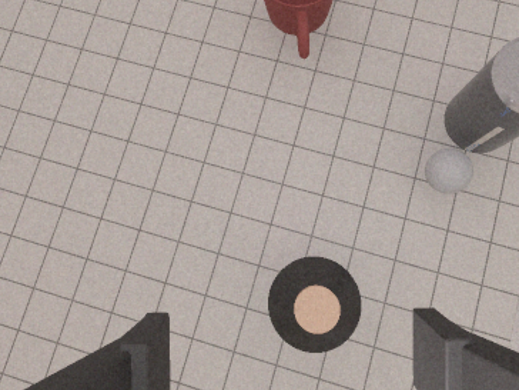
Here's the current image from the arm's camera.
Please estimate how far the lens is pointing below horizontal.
81 deg
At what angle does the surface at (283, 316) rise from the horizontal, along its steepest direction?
52 deg
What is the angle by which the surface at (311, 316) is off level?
0 deg
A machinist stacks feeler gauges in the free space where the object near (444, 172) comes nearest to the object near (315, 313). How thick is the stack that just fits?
11.8 centimeters
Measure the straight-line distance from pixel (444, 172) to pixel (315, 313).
19.5 centimeters
